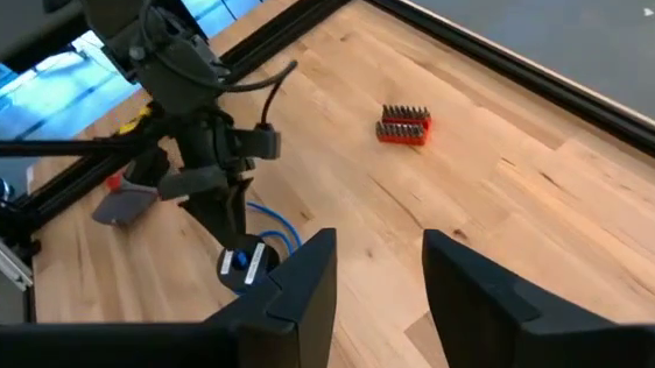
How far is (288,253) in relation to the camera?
471mm

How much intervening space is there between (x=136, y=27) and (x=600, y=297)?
19.24 inches

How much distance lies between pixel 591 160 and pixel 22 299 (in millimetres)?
806

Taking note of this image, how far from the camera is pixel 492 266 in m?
0.08

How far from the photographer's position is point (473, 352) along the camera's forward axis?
72mm

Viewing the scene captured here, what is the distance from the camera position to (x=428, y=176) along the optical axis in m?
0.46

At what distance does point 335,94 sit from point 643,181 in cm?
40.8

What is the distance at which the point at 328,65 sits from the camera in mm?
633

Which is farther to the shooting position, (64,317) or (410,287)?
(64,317)

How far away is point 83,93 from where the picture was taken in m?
2.48

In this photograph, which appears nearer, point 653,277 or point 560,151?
point 653,277

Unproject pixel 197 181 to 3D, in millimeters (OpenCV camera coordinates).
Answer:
(-118, -3, 348)

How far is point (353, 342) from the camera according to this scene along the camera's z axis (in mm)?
390

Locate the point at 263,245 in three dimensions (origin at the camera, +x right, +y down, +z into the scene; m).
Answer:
(-0.075, 0.073, 0.453)

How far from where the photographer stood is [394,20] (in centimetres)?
63.5

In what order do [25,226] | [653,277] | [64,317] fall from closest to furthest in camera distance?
[653,277]
[64,317]
[25,226]

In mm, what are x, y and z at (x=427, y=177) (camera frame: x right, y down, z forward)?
(123, -8, 459)

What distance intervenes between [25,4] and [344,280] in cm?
97.0

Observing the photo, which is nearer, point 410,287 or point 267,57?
point 410,287

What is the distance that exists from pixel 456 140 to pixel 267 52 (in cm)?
40.1

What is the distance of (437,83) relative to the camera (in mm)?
531

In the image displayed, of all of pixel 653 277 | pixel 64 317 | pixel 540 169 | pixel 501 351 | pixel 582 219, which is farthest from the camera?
pixel 64 317

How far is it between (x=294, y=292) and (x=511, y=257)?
37.1cm
